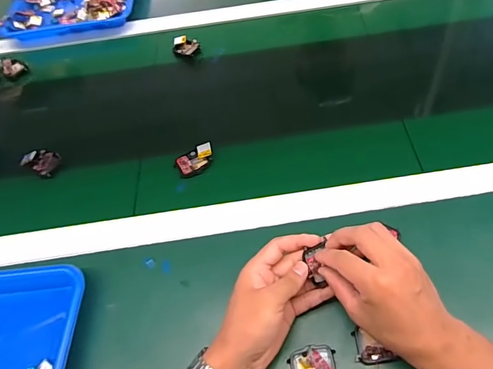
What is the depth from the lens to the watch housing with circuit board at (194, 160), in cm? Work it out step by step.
Opposite edges: (178, 171), (212, 150)
Physical span parallel to the image plane ≈ 5.6 cm
Apparent span = sqrt((212 - 178)^2 + (171 - 150)^2) = 40 px
Focal length ≈ 380 px
Depth = focal length * physical span / apparent span = 380 * 5.6 / 40 = 53.2 cm
